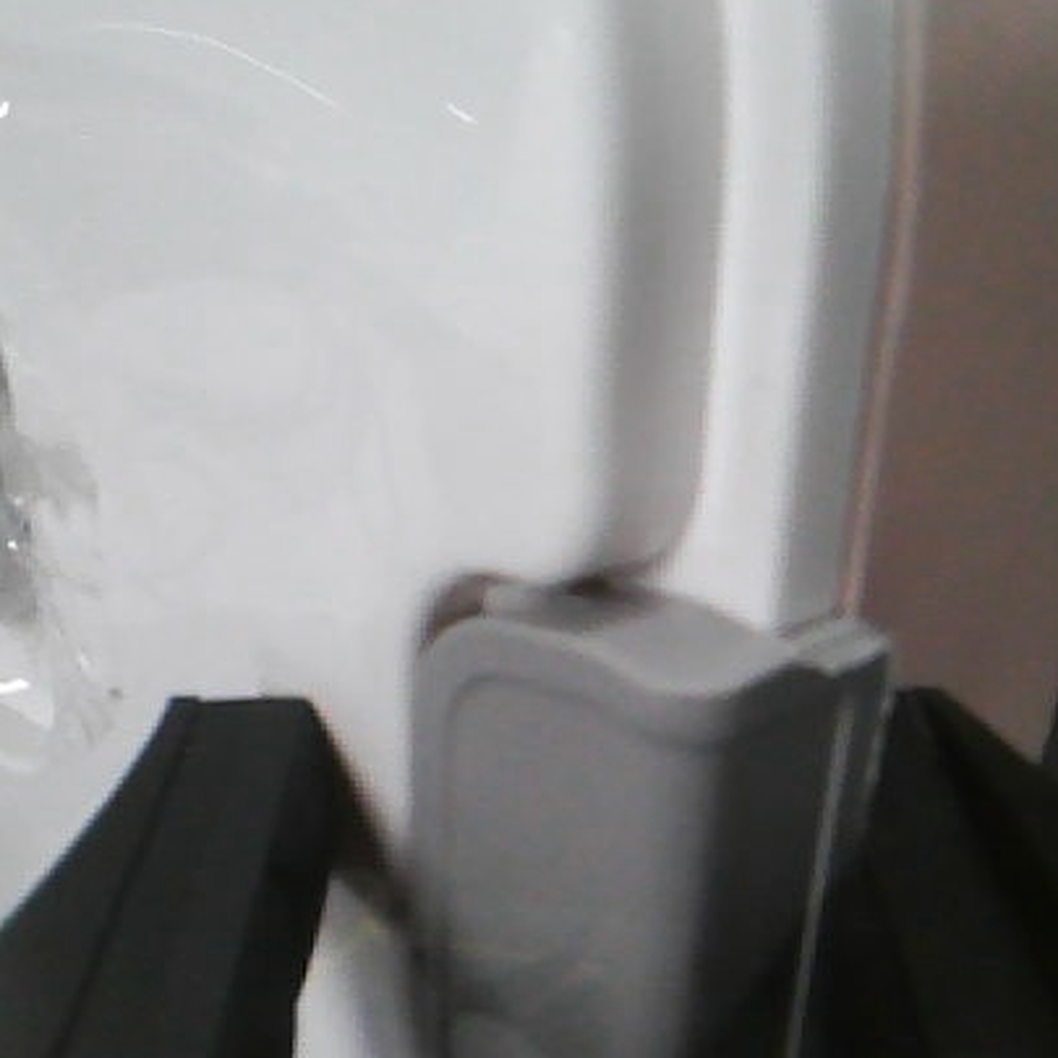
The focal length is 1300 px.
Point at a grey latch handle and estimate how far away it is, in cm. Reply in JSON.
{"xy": [620, 816], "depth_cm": 8.2}
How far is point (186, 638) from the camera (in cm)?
12.8
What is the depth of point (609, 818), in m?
0.083
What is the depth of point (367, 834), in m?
0.107
